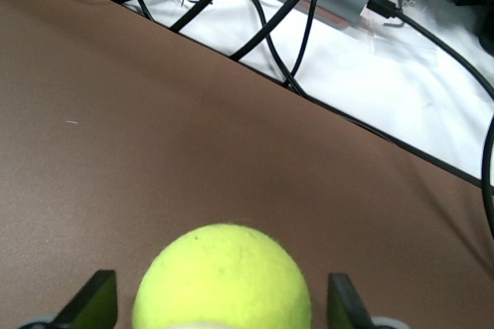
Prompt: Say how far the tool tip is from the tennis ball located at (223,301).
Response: 1.6 inches

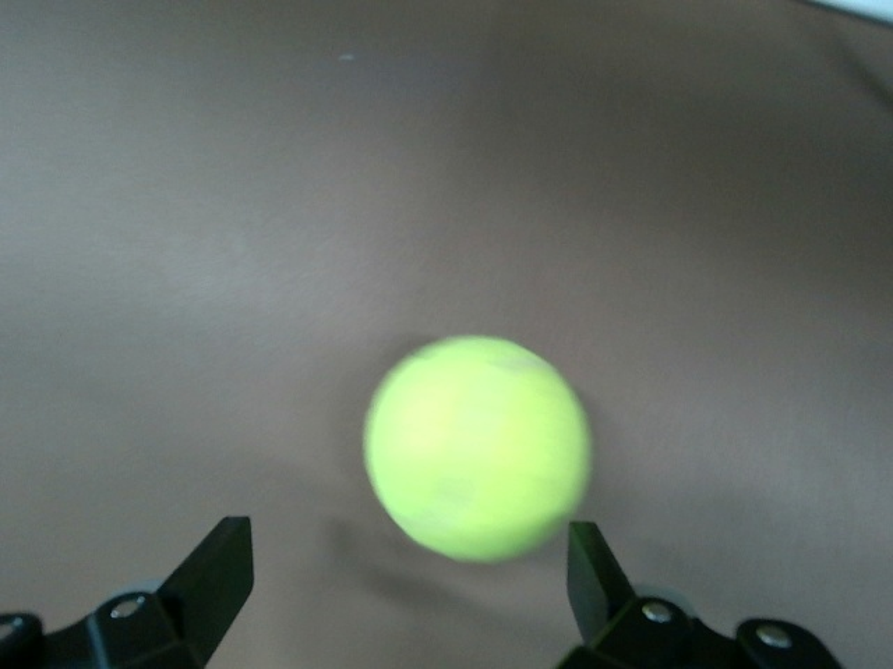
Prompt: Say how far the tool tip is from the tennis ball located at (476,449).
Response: 1.3 inches

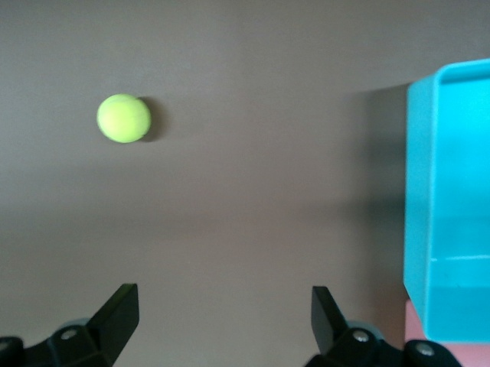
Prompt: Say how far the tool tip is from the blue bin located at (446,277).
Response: 16.5 inches

